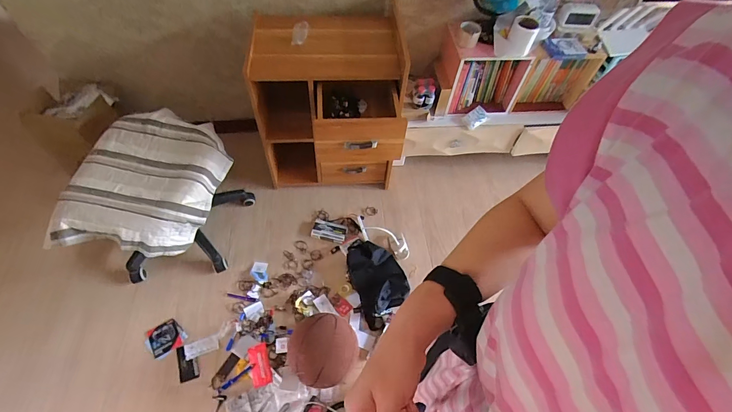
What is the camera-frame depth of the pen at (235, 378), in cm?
121.9
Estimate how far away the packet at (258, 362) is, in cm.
125.0
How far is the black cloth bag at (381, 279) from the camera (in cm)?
139.7
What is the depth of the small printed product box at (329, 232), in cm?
153.8
